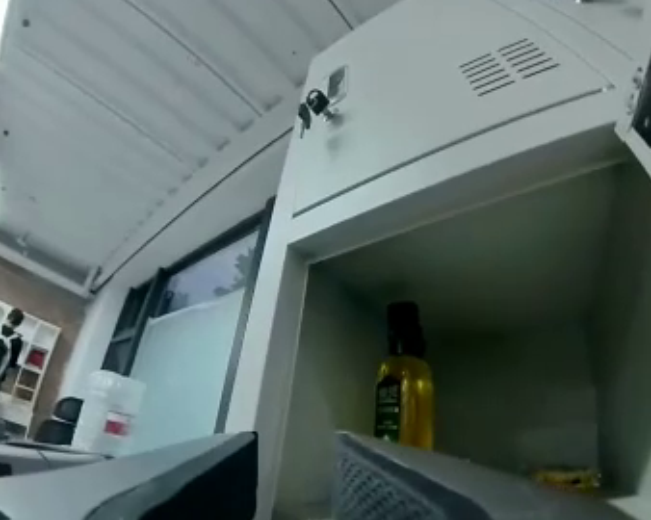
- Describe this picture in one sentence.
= A low, tilted view from a gripper shows a pale metal locker with an open compartment, with a window and a shelf in the room behind.
- Depth of the point at x=418, y=266 from the viewer? [cm]
= 29.2
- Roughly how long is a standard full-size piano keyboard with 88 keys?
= About 1.2 metres
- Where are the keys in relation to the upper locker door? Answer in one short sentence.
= The keys are hanging from the lock on the upper locker door.
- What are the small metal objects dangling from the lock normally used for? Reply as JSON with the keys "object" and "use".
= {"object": "keys", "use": "locking and unlocking a door"}
- What's the depth of the yellow bottle at x=401, y=376 in this frame? [cm]
= 26.0
